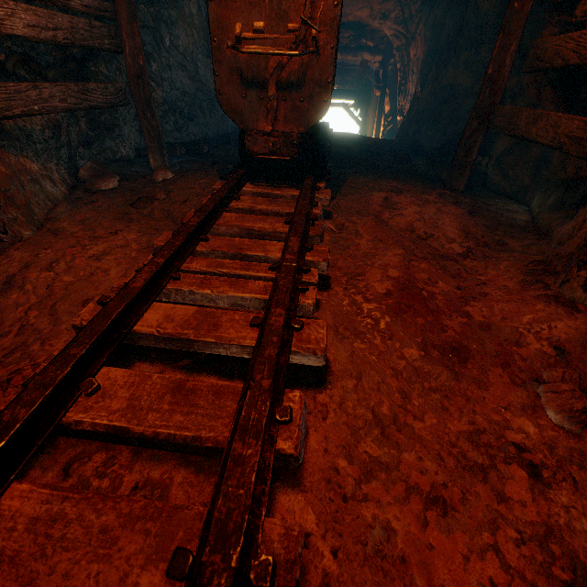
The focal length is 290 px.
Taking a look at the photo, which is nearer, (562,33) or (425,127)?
(562,33)

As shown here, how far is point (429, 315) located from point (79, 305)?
2.12m

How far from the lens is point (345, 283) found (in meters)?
2.15

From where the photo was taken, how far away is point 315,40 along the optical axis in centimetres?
219

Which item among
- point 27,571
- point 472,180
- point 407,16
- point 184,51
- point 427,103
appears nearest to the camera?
point 27,571

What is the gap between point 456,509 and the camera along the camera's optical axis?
994 mm

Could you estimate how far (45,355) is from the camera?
1.40 meters

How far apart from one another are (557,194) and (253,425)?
3690 millimetres

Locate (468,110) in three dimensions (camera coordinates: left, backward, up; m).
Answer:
(-3.09, -5.19, 3.24)

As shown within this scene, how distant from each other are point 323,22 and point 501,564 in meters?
3.13

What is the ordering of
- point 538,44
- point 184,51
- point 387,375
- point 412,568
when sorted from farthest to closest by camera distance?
point 184,51
point 538,44
point 387,375
point 412,568

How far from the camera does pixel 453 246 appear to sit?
9.05 feet

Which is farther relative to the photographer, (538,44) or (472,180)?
(472,180)

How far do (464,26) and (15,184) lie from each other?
7196 millimetres

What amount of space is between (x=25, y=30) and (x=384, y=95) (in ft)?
35.8

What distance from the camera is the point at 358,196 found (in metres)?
3.56

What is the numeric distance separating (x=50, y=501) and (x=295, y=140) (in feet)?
9.06

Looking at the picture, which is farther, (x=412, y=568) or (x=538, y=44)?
(x=538, y=44)

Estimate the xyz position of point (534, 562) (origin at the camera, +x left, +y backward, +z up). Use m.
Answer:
(-0.73, -0.90, -0.82)

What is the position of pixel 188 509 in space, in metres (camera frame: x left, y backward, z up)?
(0.29, -0.80, -0.59)

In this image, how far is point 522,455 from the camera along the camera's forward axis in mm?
1148

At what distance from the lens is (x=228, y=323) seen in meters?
1.38

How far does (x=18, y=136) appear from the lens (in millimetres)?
2832
